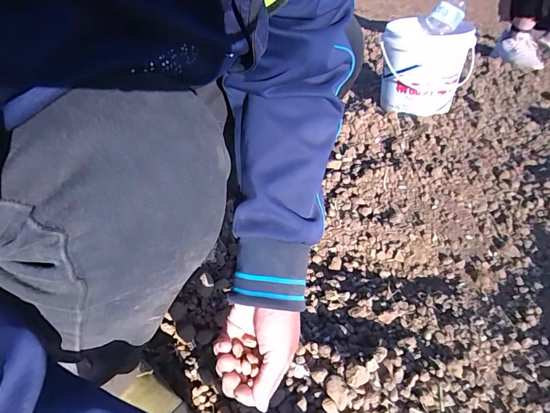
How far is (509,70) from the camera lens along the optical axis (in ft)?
3.541

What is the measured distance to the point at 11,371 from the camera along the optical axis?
0.590 ft

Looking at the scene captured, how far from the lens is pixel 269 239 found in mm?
339

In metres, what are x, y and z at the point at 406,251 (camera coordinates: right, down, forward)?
(0.216, 0.073, 0.595)

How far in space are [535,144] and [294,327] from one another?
747mm

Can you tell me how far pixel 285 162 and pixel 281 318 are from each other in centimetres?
14.2

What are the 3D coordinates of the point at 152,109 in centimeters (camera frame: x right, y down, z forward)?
(-5.6, -4.5, 16.6)

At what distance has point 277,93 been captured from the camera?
0.320 m

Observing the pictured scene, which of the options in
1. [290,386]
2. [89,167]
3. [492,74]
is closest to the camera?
[89,167]

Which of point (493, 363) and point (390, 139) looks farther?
point (390, 139)

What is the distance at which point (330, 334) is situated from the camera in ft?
1.546

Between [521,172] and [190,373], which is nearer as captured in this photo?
[190,373]

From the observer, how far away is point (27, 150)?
158mm

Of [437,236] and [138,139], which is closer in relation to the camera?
[138,139]

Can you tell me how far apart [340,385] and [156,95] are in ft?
1.209

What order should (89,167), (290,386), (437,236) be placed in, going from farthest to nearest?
(437,236)
(290,386)
(89,167)

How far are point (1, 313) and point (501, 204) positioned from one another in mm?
749

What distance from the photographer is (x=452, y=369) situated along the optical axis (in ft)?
1.432

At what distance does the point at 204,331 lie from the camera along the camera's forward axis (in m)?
0.494

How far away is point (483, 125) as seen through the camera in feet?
2.777

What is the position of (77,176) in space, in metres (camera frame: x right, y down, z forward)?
(-0.085, -0.013, 0.156)

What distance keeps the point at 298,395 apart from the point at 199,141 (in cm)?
34.7
